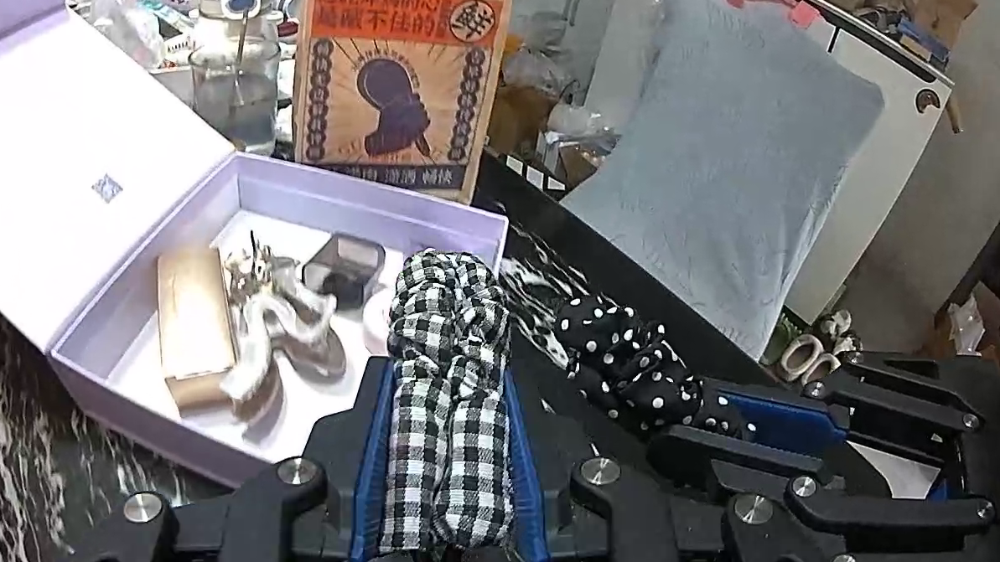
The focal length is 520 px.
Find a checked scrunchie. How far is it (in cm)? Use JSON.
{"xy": [447, 484], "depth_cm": 9.5}
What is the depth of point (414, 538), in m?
0.087
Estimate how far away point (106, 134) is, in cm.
29.8
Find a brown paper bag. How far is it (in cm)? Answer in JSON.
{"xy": [405, 19], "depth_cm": 33.6}
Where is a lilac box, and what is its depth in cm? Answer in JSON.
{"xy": [33, 147], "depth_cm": 25.2}
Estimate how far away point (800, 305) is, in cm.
139.2
